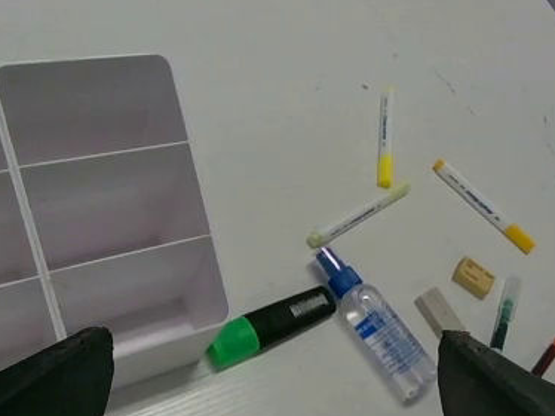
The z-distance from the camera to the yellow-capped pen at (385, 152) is 0.544 m.
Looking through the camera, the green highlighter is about 0.416 m away.
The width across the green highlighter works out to 0.027 m.
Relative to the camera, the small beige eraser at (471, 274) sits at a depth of 0.504 m.
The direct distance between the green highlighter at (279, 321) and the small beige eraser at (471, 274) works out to 0.189 m.
